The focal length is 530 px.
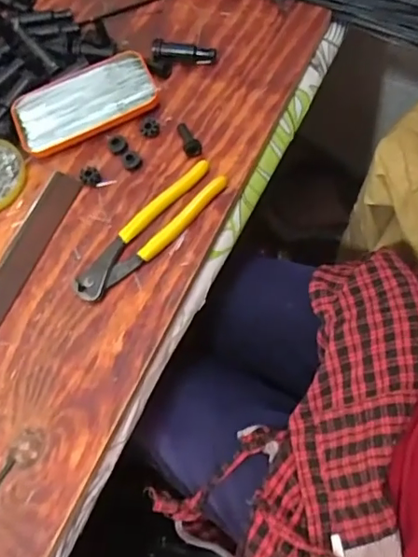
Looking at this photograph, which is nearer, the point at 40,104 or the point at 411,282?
the point at 411,282

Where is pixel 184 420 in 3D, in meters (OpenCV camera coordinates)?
(-0.023, 0.144, 0.569)

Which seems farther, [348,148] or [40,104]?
[348,148]

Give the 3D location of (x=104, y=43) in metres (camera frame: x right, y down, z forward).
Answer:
(-0.115, -0.262, 0.580)

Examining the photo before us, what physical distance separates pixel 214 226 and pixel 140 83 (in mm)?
180

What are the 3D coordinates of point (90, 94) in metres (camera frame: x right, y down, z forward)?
(-0.124, -0.196, 0.560)

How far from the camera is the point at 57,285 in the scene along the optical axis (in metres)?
0.500

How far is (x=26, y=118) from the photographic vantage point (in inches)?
22.07

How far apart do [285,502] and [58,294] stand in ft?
0.909

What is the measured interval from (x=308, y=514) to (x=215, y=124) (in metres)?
0.372

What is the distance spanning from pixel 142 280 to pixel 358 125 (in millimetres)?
846

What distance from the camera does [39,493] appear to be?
441 millimetres

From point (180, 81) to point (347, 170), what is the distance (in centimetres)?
81.9

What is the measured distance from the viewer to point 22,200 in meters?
0.538

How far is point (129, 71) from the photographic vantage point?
0.554 m

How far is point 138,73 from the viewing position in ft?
1.809

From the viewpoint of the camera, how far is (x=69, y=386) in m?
0.469

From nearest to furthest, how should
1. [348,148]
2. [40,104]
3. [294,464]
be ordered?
[294,464] → [40,104] → [348,148]

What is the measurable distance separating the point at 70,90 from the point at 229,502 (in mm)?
450

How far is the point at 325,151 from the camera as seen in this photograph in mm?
1210

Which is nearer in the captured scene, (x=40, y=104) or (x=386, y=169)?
(x=40, y=104)

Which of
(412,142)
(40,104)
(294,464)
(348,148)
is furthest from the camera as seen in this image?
(348,148)

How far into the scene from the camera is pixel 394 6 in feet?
1.833
